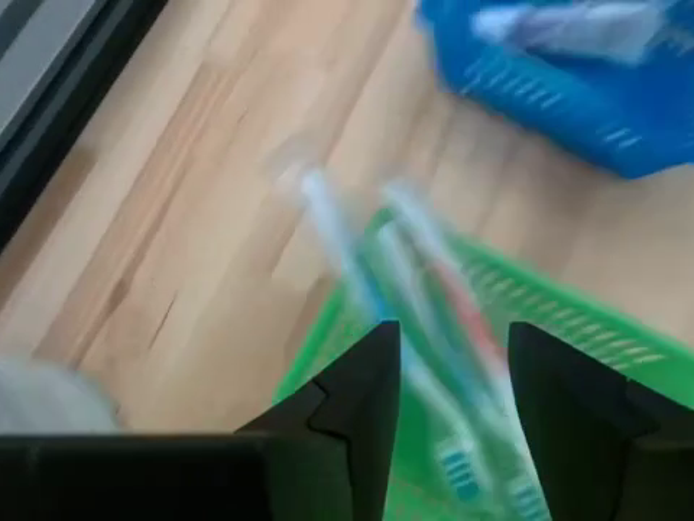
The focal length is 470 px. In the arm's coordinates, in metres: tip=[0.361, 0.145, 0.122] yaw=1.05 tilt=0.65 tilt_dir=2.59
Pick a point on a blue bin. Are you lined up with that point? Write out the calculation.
Blue bin: pixel (652, 136)
Where the gripper would land if lowered straight down: (436, 372)
Error right in the picture ≈ 0.100 m
Error up in the picture ≈ 0.103 m
Picture right, in the arm's axes = (cos(yaw), sin(yaw)) = (cos(1.05), sin(1.05)) = (0.498, 0.867)
Picture up, in the arm's axes = (-sin(yaw), cos(yaw)) = (-0.867, 0.498)
Move = error right × picture right + error up × picture up = 0.100 × (0.498, 0.867) + 0.103 × (-0.867, 0.498) = (-0.040, 0.138) m
Goal = tip + move = (0.361, 0.145) + (-0.040, 0.138) = (0.321, 0.283) m
Length of the move = √((-0.040)² + 0.138²) = 0.144 m
Lined up (within 0.02 m)? 0.144 ≥ 0.02, so no
